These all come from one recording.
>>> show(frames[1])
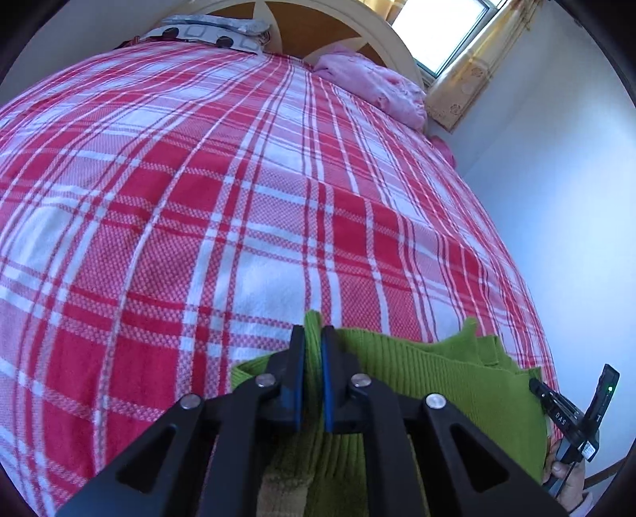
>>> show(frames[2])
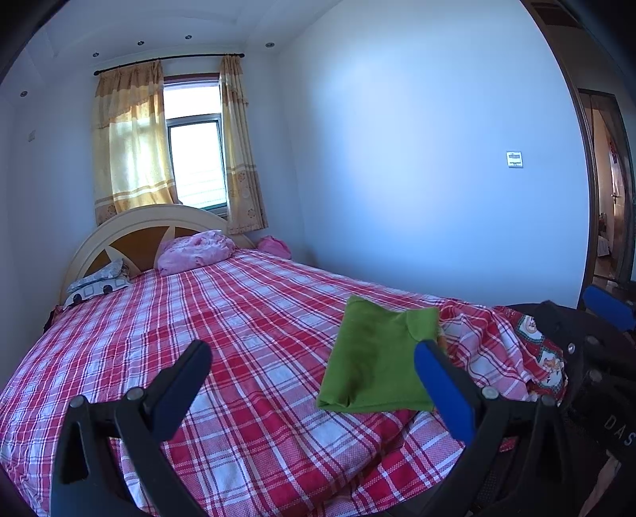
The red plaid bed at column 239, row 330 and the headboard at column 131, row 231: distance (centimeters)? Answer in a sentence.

Taking depth into account, the red plaid bed at column 239, row 330 and the headboard at column 131, row 231 are 160.6 cm apart.

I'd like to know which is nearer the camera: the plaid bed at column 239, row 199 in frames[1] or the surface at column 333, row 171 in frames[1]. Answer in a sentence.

Depth-wise, of the plaid bed at column 239, row 199 in frames[1] and the surface at column 333, row 171 in frames[1], the nearer is the plaid bed at column 239, row 199 in frames[1].

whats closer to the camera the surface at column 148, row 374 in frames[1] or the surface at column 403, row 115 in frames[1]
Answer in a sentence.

Of the surface at column 148, row 374 in frames[1] and the surface at column 403, row 115 in frames[1], the lower depth value goes to the surface at column 148, row 374 in frames[1].

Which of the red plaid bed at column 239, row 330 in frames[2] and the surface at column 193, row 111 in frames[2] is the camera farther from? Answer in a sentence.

Depth comparison of the red plaid bed at column 239, row 330 in frames[2] and the surface at column 193, row 111 in frames[2]: the farther is the surface at column 193, row 111 in frames[2].

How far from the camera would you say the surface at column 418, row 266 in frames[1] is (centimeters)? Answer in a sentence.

The surface at column 418, row 266 in frames[1] lies at roughly 22.1 cm from the camera.

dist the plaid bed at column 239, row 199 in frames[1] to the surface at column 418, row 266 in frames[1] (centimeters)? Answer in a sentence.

A string stretched from the plaid bed at column 239, row 199 in frames[1] to the surface at column 418, row 266 in frames[1] would measure 17.2 cm.

